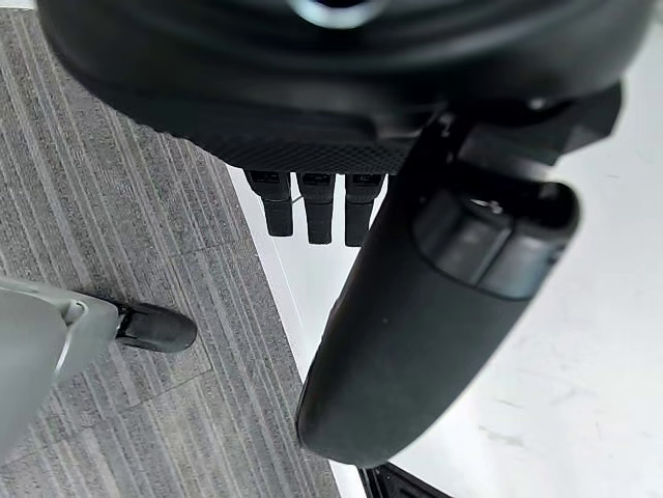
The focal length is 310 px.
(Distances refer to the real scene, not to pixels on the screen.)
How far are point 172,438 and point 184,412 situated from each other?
0.043 metres

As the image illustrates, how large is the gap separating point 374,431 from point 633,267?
0.198 metres

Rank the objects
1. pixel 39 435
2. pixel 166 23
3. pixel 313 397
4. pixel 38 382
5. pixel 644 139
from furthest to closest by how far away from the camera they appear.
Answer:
pixel 39 435 > pixel 38 382 > pixel 644 139 > pixel 313 397 > pixel 166 23

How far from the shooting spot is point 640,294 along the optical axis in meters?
0.179

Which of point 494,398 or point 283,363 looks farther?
point 283,363

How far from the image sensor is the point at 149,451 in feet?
1.692

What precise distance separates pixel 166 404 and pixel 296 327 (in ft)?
0.834

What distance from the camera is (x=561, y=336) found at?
0.221 meters

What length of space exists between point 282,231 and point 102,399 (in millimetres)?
539

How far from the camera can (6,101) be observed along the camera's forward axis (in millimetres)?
486

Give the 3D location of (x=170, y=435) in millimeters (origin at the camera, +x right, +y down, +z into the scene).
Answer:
(-302, 295, 533)

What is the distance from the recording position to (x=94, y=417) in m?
0.487

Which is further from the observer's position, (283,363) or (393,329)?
(283,363)

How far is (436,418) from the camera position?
0.068m

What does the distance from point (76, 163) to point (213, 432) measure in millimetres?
523

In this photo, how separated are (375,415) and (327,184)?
0.284 feet

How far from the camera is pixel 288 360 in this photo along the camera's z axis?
65.5cm

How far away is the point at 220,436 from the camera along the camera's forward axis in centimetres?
57.1

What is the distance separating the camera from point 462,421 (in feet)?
1.054

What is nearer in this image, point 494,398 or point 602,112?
point 602,112

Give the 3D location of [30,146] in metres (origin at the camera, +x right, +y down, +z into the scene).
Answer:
(-0.510, -0.188, 0.493)

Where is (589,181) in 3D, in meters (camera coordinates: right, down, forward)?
(0.145, -0.049, 0.184)

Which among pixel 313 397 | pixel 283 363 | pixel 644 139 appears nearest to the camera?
pixel 313 397
